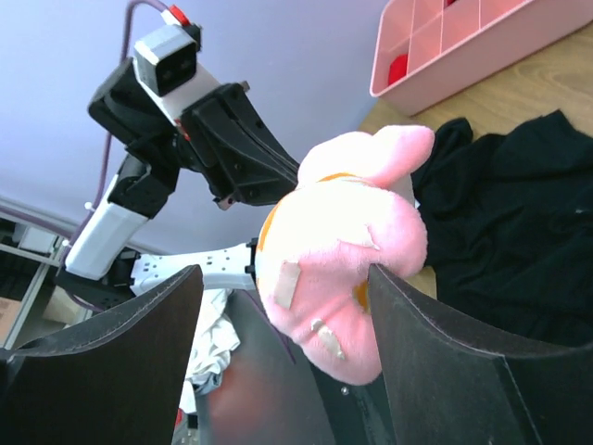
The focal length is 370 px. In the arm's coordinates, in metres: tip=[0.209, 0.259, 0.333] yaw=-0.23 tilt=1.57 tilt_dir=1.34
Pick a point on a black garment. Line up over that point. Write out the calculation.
Black garment: pixel (505, 199)
Spot straight below the gripper: (584, 399)
Error right in the picture: about 0.021 m, ignoring height (the point only appears left of the landing spot because of the viewpoint)
Error up in the picture: about 0.207 m
Picture right, in the arm's axes = (cos(yaw), sin(yaw)) = (cos(-0.23), sin(-0.23)) = (0.974, -0.228)
Picture up, in the arm's axes = (-sin(yaw), cos(yaw)) = (0.228, 0.974)
Move = error right * picture right + error up * picture up = 0.021 * (0.974, -0.228) + 0.207 * (0.228, 0.974) = (0.068, 0.197) m
New position = tip + move = (0.209, 0.259) + (0.068, 0.197) = (0.277, 0.456) m
Length of the move = sqrt(0.068^2 + 0.197^2) = 0.208 m
Lined up already (within 0.02 m)? 0.208 >= 0.02, so no
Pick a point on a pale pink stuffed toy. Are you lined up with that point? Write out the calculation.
Pale pink stuffed toy: pixel (343, 222)
Spot straight below the gripper: (584, 399)
Error right in the picture: about 0.024 m, ignoring height (the point only appears left of the landing spot because of the viewpoint)
Error up in the picture: about 0.018 m
Picture right, in the arm's axes = (cos(yaw), sin(yaw)) = (cos(-0.23), sin(-0.23)) = (0.974, -0.228)
Picture up, in the arm's axes = (-sin(yaw), cos(yaw)) = (0.228, 0.974)
Move = error right * picture right + error up * picture up = 0.024 * (0.974, -0.228) + 0.018 * (0.228, 0.974) = (0.027, 0.012) m
New position = tip + move = (0.209, 0.259) + (0.027, 0.012) = (0.236, 0.271) m
Length of the move = sqrt(0.027^2 + 0.012^2) = 0.030 m
Lined up (within 0.02 m)? 0.030 >= 0.02, so no
